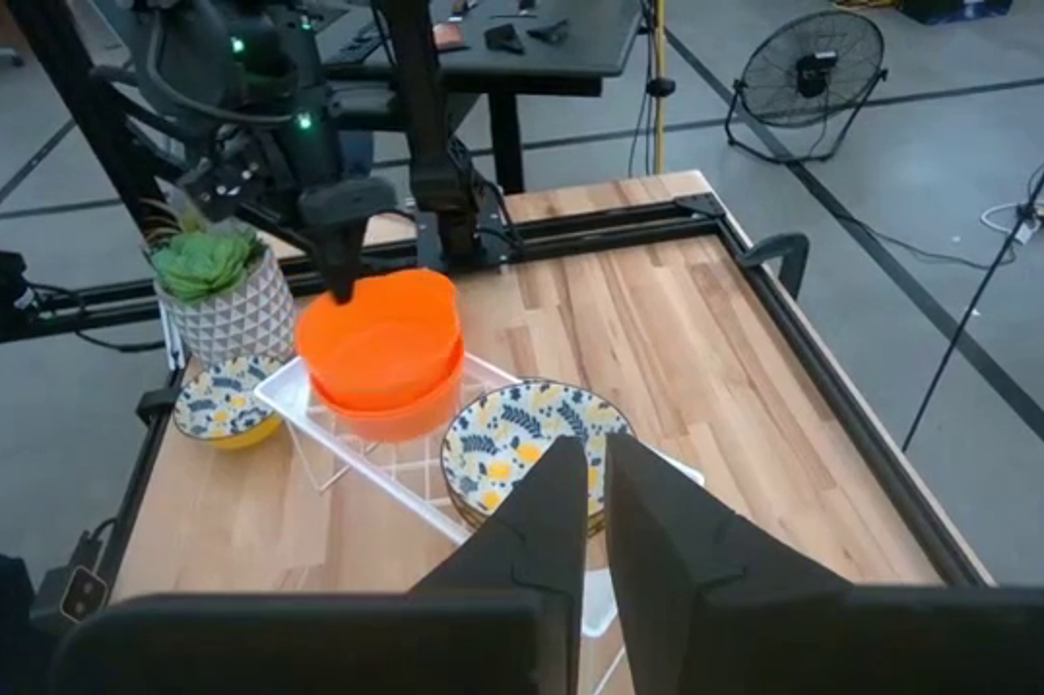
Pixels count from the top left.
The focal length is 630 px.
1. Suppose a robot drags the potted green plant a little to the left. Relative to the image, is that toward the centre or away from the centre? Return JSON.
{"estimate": "away from the centre"}
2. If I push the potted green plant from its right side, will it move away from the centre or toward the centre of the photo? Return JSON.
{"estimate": "away from the centre"}
